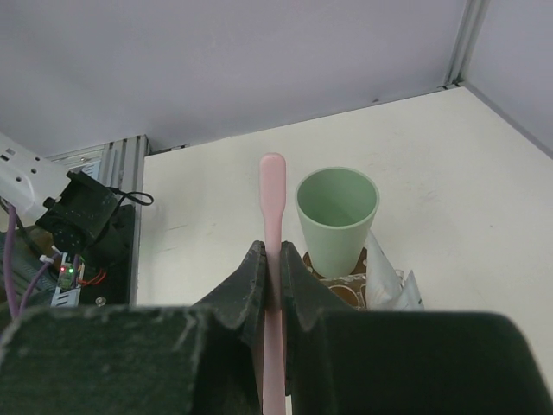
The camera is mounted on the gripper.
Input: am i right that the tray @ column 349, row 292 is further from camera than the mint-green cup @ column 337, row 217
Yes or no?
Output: no
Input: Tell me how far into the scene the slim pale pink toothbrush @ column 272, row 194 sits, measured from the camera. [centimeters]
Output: Maybe 12.4 cm.
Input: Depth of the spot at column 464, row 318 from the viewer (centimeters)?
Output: Close to 3.4 cm.
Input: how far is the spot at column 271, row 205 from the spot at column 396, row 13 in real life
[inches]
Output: About 27.7 in.
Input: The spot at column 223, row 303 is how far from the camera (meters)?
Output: Close to 0.080 m.
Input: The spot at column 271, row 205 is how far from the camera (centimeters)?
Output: Maybe 12.4 cm.
